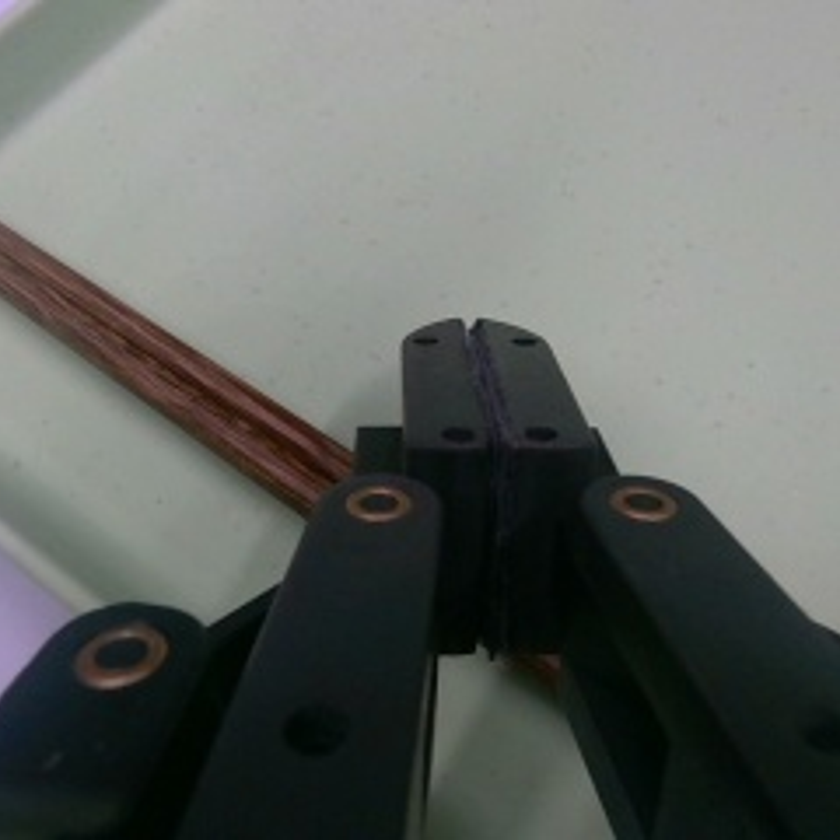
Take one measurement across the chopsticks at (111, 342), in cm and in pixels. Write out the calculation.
Real span ≈ 1.0 cm
Edge pixels: (98, 363), (135, 308)
Span in the image = √((135 - 98)² + (363 - 308)²) = 66 px
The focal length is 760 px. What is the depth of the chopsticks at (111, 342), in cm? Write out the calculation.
Depth = focal length × real span / span in the image = 760 × 1.0 / 66 = 11.5 cm
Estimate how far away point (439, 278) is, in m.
0.126
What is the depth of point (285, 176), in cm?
13.3
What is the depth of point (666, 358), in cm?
12.2
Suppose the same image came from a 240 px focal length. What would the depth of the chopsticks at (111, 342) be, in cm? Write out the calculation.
Depth = focal length × real span / span in the image = 240 × 1.0 / 66 = 3.6 cm
